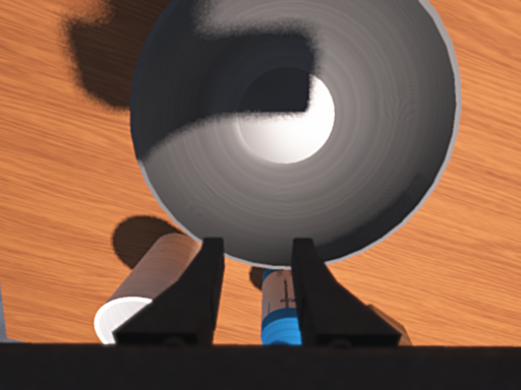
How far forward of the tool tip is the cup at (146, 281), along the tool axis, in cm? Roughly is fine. 8 cm from the fingertips.
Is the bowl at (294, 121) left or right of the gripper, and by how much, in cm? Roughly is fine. 3 cm to the right.
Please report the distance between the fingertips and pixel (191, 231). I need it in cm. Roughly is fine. About 11 cm straight-line.
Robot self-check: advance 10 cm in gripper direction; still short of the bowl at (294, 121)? Yes.
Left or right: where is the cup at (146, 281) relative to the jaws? Confirmed: left.
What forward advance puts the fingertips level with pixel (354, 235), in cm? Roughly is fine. Something like 9 cm.
